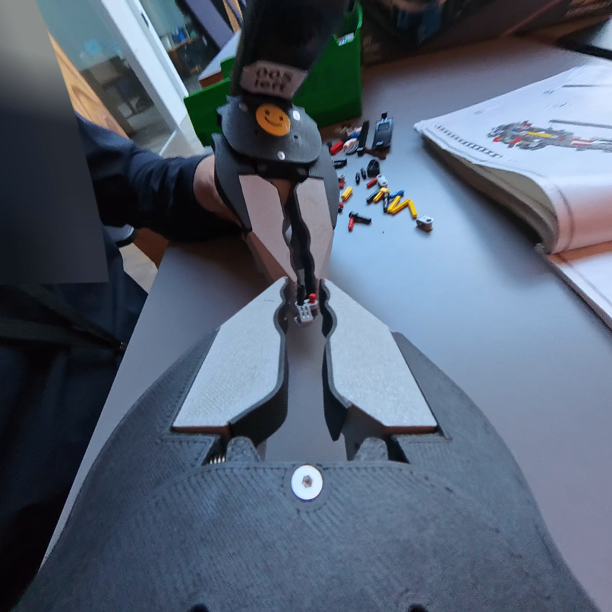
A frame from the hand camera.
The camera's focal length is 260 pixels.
Question: How far away from the viewer does the spot at (243, 33) sit?
Answer: I'd say 14.9 centimetres.

Question: Is the separation between the spot at (353, 186) and the camera under 21 centimetres?
Answer: nope

Question: The spot at (493, 113) to the spot at (609, 186), how far?
Answer: Estimated: 20.4 centimetres.

